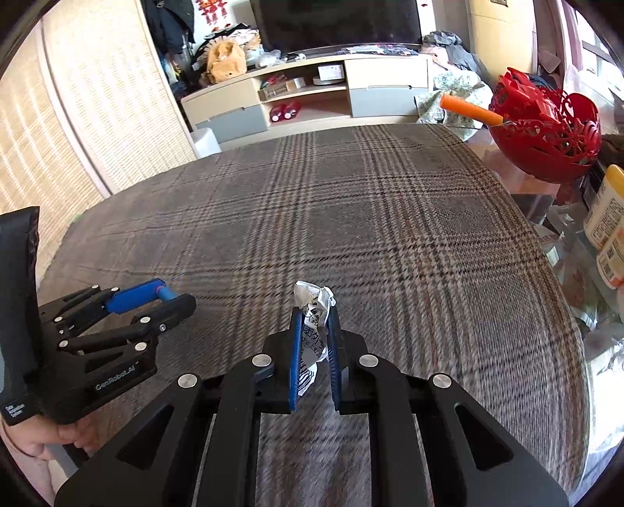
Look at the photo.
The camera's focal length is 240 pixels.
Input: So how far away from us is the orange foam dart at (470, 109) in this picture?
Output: 215 mm.
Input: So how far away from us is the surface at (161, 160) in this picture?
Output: 782 mm.
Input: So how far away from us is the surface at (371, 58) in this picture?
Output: 890 mm.
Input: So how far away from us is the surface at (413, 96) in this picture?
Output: 1031 mm.
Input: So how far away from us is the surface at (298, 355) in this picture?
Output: 82 mm.
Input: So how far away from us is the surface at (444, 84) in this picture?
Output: 959 mm.
